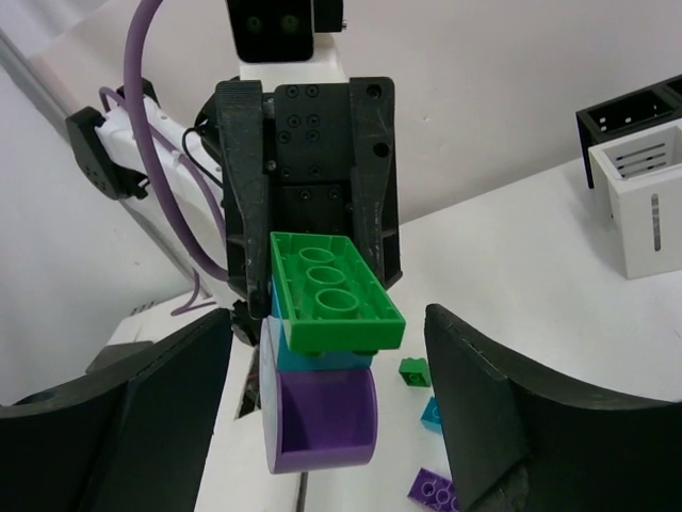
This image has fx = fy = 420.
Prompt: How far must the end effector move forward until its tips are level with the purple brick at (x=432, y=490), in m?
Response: Still 0.007 m.

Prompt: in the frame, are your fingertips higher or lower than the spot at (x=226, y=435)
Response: In the frame, the fingertips appear higher than the spot at (x=226, y=435).

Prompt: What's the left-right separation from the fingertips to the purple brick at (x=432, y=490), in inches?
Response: Roughly 3.6 in to the right.

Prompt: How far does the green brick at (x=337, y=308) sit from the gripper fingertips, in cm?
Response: Around 2.5 cm to the green brick at (x=337, y=308).

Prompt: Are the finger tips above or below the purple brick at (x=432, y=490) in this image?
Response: In the image, the finger tips are above the purple brick at (x=432, y=490).

